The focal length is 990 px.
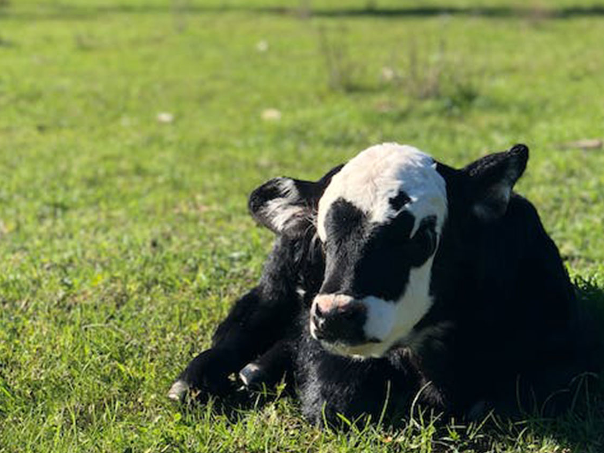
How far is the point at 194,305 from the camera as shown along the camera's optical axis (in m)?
5.53

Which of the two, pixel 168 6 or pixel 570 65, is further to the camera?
pixel 168 6

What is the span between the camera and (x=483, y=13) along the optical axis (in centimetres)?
2282

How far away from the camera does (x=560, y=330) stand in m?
4.14

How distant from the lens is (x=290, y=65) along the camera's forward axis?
51.8ft

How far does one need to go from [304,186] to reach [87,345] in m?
1.61

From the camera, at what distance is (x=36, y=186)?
8868mm

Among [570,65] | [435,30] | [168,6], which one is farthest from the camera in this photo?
[168,6]

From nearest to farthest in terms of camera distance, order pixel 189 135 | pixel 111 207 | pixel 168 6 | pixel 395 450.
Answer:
pixel 395 450 < pixel 111 207 < pixel 189 135 < pixel 168 6

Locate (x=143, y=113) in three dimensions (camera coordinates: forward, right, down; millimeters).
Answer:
(12441, -1991, -1418)

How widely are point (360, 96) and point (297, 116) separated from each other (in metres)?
1.50

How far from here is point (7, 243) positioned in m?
7.19

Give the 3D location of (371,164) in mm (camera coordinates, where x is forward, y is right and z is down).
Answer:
(3760, 263, -236)

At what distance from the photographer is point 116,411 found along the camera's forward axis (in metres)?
4.25

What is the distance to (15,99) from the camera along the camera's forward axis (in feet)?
43.5

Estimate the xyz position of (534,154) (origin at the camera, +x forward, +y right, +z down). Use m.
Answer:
(9.52, 2.23, -0.69)

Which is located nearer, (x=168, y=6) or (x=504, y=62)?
(x=504, y=62)

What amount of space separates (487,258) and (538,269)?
0.41 m

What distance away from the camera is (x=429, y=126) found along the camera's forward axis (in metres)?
10.9

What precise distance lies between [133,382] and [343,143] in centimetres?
619

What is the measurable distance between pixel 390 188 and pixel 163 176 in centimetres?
582

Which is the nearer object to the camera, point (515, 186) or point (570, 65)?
point (515, 186)

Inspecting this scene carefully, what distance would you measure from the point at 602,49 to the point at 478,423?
13713mm
